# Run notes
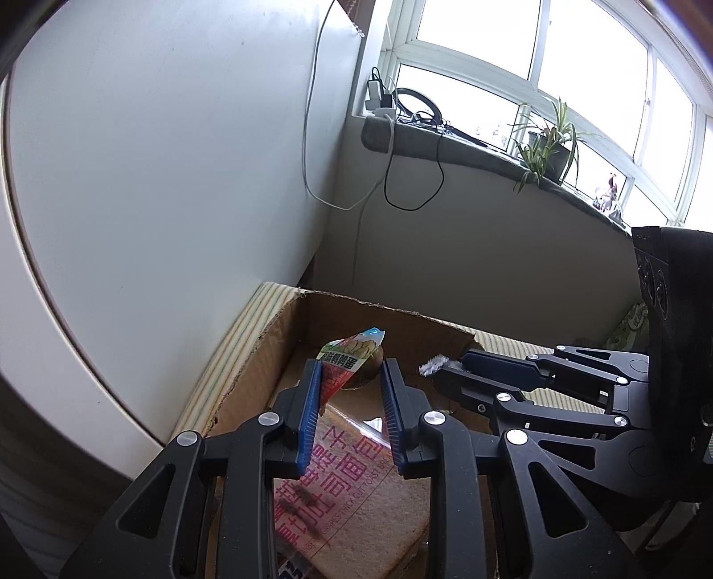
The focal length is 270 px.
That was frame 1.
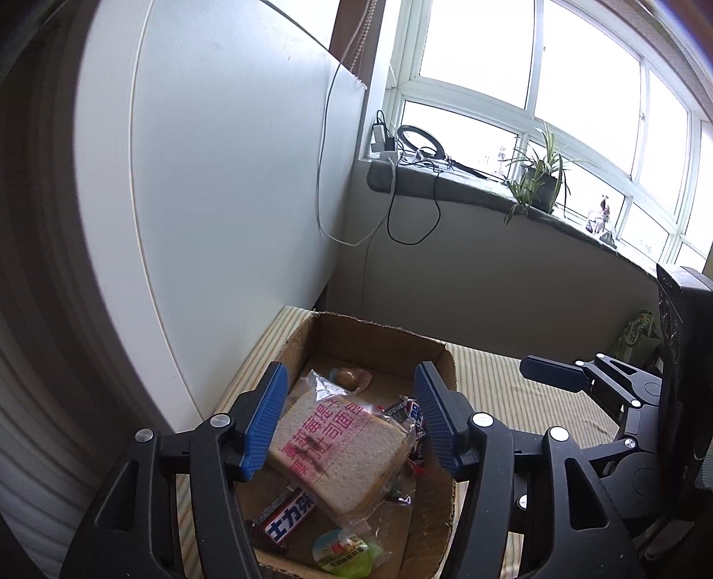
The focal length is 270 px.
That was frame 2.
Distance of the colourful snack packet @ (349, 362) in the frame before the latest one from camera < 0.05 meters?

no

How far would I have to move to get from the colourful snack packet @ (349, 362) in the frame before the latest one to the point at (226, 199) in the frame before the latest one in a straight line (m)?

0.174 meters

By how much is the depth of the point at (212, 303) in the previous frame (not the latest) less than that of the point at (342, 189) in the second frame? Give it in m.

0.386 meters

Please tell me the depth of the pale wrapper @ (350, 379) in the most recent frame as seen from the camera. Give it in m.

0.304 meters

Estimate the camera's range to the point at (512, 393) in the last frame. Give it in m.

0.320 meters

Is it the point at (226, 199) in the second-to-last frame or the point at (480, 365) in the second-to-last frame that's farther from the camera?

the point at (226, 199) in the second-to-last frame

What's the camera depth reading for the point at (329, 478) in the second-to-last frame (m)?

0.111 meters

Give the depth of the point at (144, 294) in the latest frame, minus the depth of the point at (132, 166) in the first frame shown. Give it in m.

0.040 meters

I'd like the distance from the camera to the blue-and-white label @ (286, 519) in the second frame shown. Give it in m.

0.149 meters

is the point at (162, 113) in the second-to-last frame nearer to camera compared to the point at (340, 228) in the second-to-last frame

yes

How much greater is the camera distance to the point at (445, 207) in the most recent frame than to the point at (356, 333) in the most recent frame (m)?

0.330 meters

